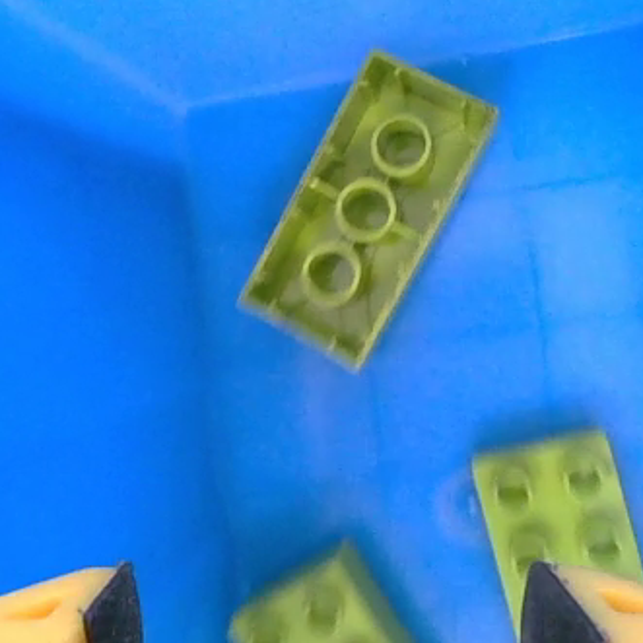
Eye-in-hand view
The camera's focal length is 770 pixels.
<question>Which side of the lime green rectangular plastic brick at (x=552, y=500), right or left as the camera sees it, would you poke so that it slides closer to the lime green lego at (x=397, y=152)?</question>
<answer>Right</answer>
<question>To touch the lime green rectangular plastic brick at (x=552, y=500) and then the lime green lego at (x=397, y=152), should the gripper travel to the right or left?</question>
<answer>Left</answer>
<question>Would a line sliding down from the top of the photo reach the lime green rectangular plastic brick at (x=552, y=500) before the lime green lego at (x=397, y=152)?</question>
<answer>No</answer>
